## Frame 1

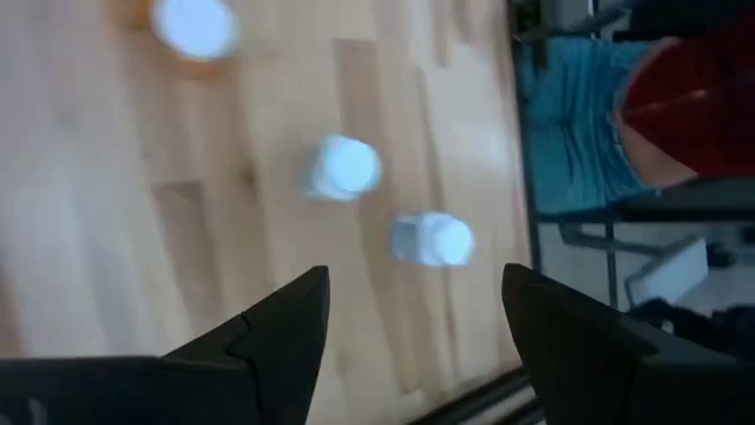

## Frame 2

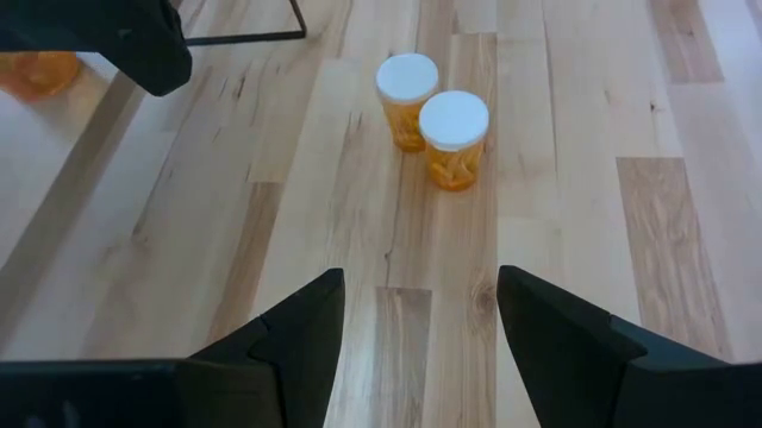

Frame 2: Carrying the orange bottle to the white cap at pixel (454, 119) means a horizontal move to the right in the frame.
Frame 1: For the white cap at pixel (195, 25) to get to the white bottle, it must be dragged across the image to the right.
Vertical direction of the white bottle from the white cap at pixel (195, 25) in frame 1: down
